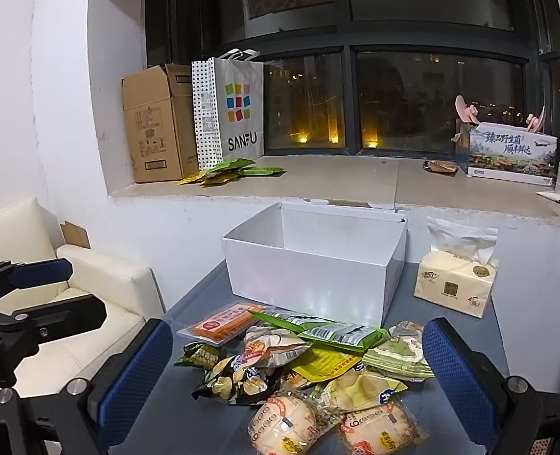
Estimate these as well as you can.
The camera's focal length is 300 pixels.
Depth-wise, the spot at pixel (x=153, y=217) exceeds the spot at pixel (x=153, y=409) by 529 millimetres.
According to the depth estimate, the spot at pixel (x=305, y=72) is 1040 millimetres from the camera.
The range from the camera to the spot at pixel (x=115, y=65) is 823 millimetres.
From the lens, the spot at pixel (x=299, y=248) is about 676 millimetres away.
